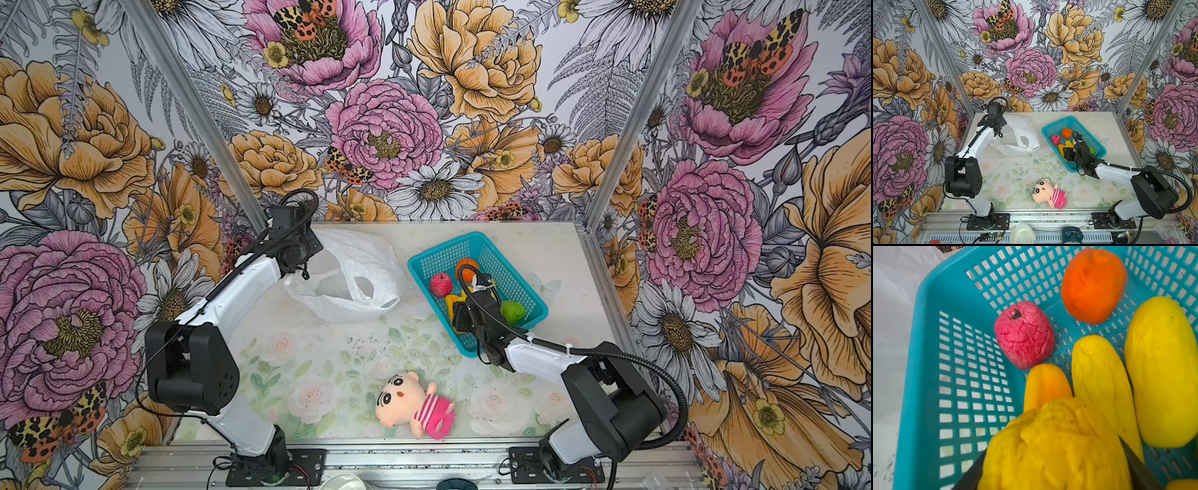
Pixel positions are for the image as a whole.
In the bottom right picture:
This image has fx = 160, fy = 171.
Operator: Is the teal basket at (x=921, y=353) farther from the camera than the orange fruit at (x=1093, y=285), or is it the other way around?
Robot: The orange fruit.
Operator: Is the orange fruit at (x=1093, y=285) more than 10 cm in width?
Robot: No.
